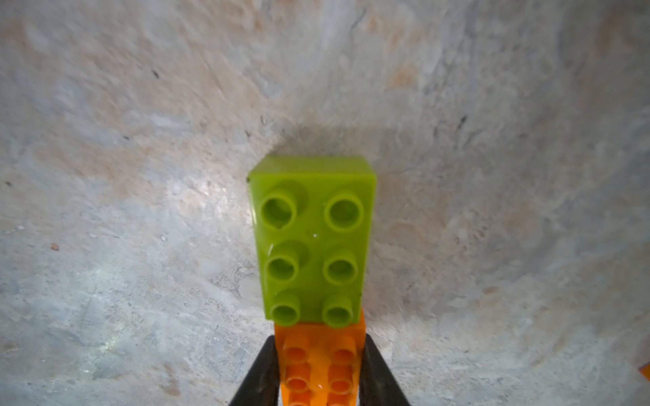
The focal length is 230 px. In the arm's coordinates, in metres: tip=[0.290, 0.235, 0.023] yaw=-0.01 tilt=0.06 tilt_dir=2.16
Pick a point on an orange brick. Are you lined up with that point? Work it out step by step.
Orange brick: pixel (319, 351)
Spot straight below the gripper: (317, 343)
Error right in the picture ≈ 0.001 m
Error up in the picture ≈ 0.012 m (measured parallel to the ground, though from here the point appears below the landing spot)
Picture right, in the arm's axes = (cos(yaw), sin(yaw)) = (cos(-0.01), sin(-0.01)) = (1.000, -0.010)
Picture up, in the arm's axes = (-sin(yaw), cos(yaw)) = (0.010, 1.000)
Move = error right × picture right + error up × picture up = 0.001 × (1.000, -0.010) + 0.012 × (0.010, 1.000) = (0.001, 0.012) m
New position = tip + move = (0.290, 0.235) + (0.001, 0.012) = (0.291, 0.247) m
Distance to move = √(0.001² + 0.012²) = 0.012 m
Lined up (within 0.02 m)? 0.012 < 0.02, so yes
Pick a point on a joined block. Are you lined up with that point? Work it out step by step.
Joined block: pixel (315, 244)
Spot straight below the gripper: (317, 343)
Error right in the picture ≈ -0.001 m
Error up in the picture ≈ 0.052 m
Picture right, in the arm's axes = (cos(yaw), sin(yaw)) = (cos(-0.01), sin(-0.01)) = (1.000, -0.010)
Picture up, in the arm's axes = (-sin(yaw), cos(yaw)) = (0.010, 1.000)
Move = error right × picture right + error up × picture up = -0.001 × (1.000, -0.010) + 0.052 × (0.010, 1.000) = (0.000, 0.052) m
New position = tip + move = (0.290, 0.235) + (0.000, 0.052) = (0.290, 0.287) m
Distance to move = √(0.000² + 0.052²) = 0.052 m
Lined up (within 0.02 m)? 0.052 ≥ 0.02, so no
